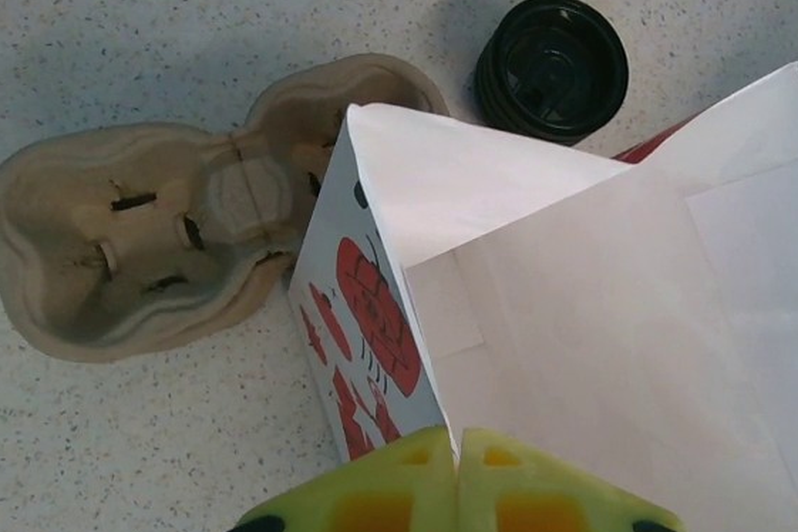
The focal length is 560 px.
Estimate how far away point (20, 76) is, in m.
0.337
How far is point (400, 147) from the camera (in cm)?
10.2
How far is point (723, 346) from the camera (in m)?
0.207
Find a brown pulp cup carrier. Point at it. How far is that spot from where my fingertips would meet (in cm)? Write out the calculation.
Where the fingertips would meet: at (456, 458), depth ≈ 9.3 cm
Brown pulp cup carrier: at (144, 235), depth ≈ 28.5 cm
Ahead = object depth - fingertip depth = 28.5 - 9.3 = 19.2 cm
Right of the fingertips ≈ -15.9 cm
Down from the fingertips ≈ -4.4 cm
Distance = sqrt(ahead^2 + right^2 + down^2) = sqrt(19.2^2 + (-15.9)^2 + (-4.4)^2) = 25.3 cm
